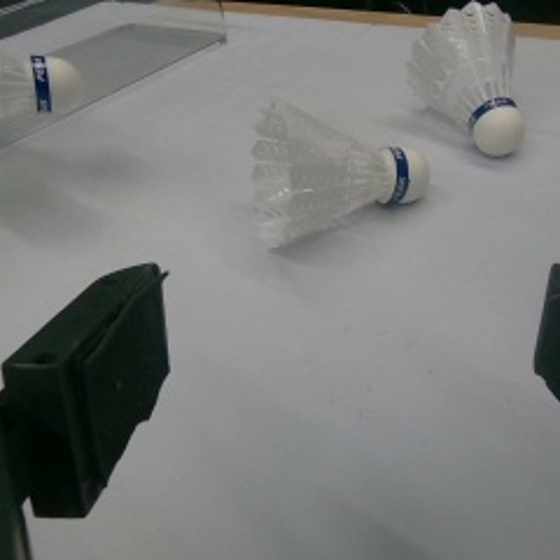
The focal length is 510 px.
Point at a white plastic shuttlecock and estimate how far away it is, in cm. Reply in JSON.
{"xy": [458, 64], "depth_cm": 26.8}
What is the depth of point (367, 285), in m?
0.20
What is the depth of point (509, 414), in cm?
15.6
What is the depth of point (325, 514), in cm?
13.9
